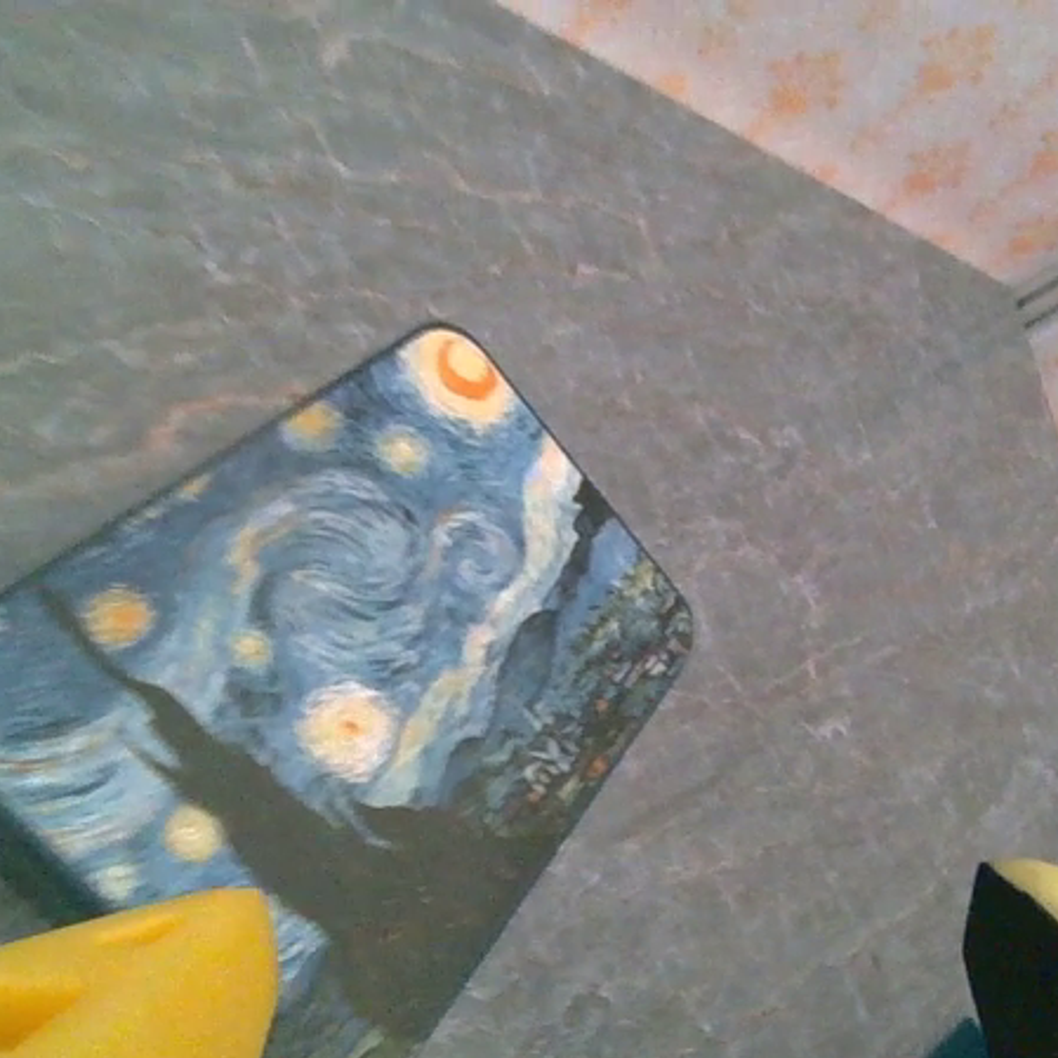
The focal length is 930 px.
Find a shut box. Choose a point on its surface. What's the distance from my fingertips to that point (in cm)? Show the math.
Where the fingertips would meet: pixel (617, 910), depth ≈ 9.4 cm
Shut box: pixel (335, 708), depth ≈ 21.4 cm
Ahead = object depth - fingertip depth = 21.4 - 9.4 = 12.0 cm
Right of the fingertips ≈ -6.4 cm
Down from the fingertips ≈ -0.2 cm
Distance = sqrt(ahead^2 + right^2 + down^2) = sqrt(12.0^2 + (-6.4)^2 + (-0.2)^2) = 13.6 cm
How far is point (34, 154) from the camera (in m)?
0.291
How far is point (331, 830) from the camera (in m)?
0.204
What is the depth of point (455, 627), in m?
0.240
